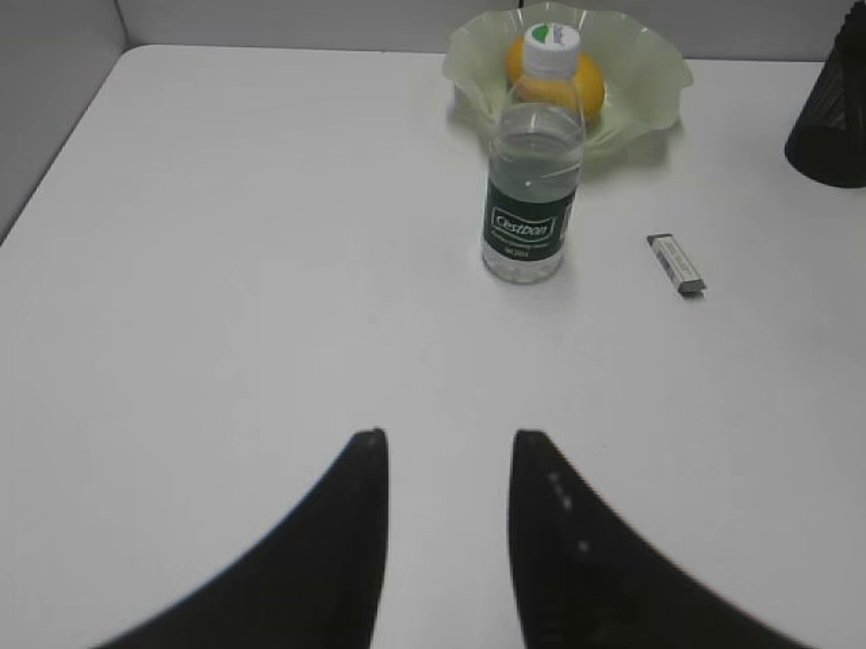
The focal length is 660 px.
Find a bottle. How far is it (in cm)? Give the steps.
Pixel: (539, 134)
Edge pixels: (492, 148), (582, 158)
Size in pixels = sqrt((582 - 492)^2 + (158 - 148)^2) = 91 px
Physical size: about 5.5 cm
Depth = focal length * physical size / size in pixels = 660 * 5.5 / 91 = 39.9 cm
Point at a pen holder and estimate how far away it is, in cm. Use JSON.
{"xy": [826, 148], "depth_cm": 54.8}
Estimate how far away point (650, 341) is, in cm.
44.5
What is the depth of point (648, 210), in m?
0.534
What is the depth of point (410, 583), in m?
0.336
